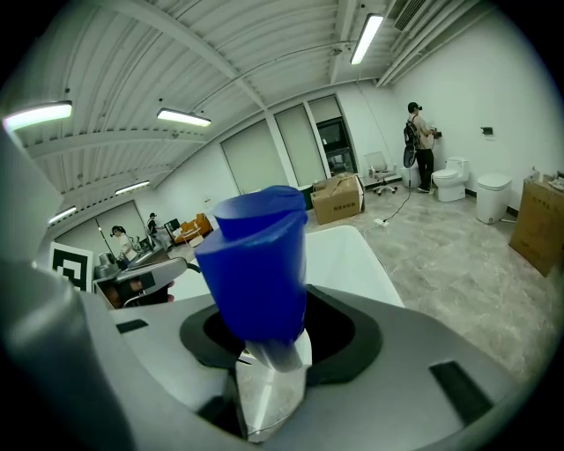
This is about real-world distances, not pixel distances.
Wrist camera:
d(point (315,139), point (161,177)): 5.7 m
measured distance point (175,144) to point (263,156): 2.5 m
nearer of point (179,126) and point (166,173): Point (179,126)
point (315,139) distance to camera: 2.9 m
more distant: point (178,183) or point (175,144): Point (178,183)
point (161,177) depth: 4.0 m
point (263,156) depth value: 3.4 m
